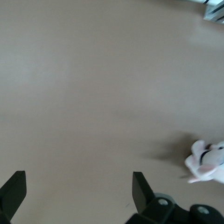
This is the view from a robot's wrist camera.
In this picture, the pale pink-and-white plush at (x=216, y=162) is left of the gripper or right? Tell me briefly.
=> Right for the pale pink-and-white plush at (x=216, y=162).
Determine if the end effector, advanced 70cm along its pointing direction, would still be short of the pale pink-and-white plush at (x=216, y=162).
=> No.
